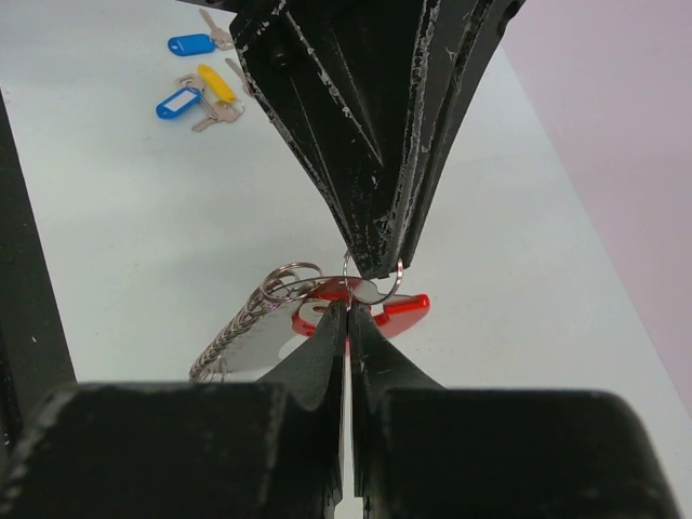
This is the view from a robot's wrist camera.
1. Please compare the spot at pixel (123, 78) and the spot at pixel (89, 500) and say which is nearer to the camera.
the spot at pixel (89, 500)
2. What distance separates the spot at pixel (9, 368) from the camera?
28.1 cm
3. Tell me the distance from the camera to the spot at pixel (205, 43).
43.0 cm
4. Estimate how far the spot at pixel (89, 500) lies from the spot at pixel (96, 107) in the physical scene.
41.8 cm
